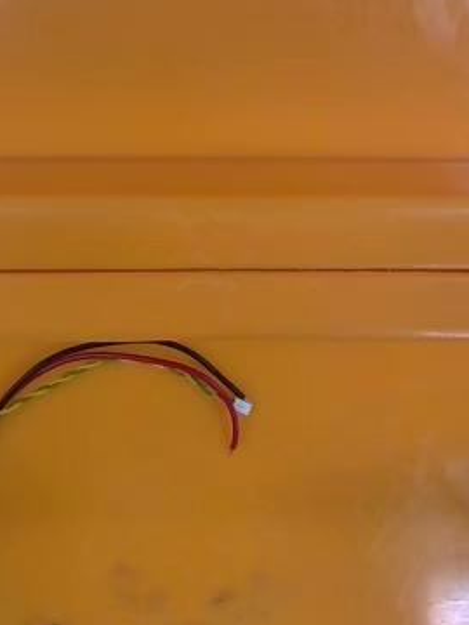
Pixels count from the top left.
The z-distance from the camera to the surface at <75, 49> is seven inches.
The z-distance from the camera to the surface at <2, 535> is nine inches.
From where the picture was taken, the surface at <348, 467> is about nine inches away.
